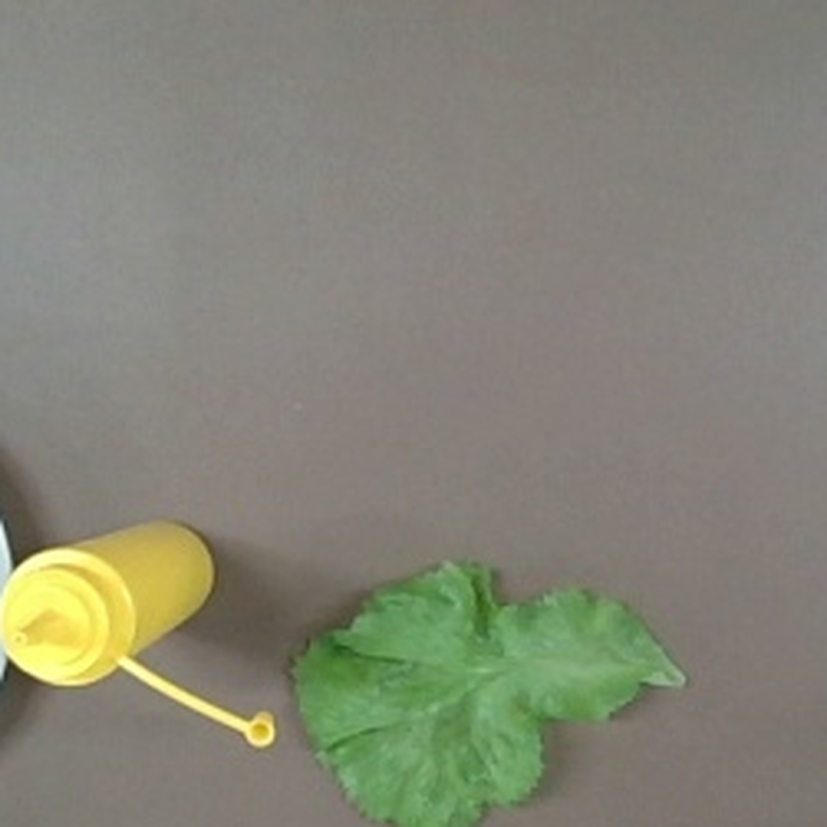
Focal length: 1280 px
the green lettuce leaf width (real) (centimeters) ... 14.0
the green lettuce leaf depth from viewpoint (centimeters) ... 56.3
